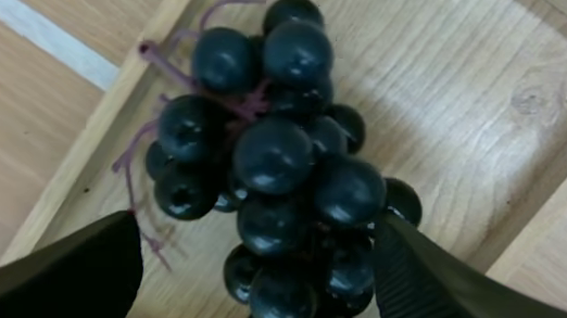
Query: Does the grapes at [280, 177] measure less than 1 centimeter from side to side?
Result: no
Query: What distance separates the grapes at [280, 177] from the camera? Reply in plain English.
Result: Roughly 11.1 centimeters from the viewpoint.
